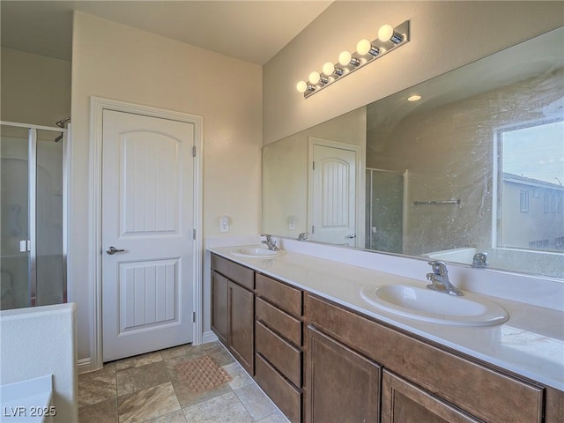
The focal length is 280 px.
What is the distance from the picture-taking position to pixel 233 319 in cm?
209

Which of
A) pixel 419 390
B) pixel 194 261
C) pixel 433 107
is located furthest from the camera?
pixel 194 261

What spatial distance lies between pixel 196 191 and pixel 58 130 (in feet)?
3.92

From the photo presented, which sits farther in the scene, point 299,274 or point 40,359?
point 299,274

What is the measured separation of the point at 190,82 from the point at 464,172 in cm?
228

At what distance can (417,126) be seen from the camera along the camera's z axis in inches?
58.8

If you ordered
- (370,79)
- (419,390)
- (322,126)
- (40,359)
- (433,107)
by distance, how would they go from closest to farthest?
(419,390)
(40,359)
(433,107)
(370,79)
(322,126)

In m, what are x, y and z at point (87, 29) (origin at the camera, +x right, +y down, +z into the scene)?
(-1.45, -1.36, 2.09)

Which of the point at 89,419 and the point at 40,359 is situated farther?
the point at 89,419

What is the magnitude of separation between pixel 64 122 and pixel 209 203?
1385mm

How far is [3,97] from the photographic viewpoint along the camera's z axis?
2.50 m

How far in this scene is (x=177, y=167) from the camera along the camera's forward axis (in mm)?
2439

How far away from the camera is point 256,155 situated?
286cm

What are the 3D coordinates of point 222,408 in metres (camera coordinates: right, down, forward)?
(-0.37, 1.21, 1.71)

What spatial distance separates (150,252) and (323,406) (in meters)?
1.77

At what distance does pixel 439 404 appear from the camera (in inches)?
31.9

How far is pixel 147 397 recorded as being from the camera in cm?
182

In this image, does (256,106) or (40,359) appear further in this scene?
(256,106)

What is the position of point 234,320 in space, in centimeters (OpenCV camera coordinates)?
(-35, 80, 206)

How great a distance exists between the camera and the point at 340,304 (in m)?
1.16

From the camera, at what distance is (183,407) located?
1719 mm

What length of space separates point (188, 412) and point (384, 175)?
72.5 inches

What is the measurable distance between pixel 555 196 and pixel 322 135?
1.42 m
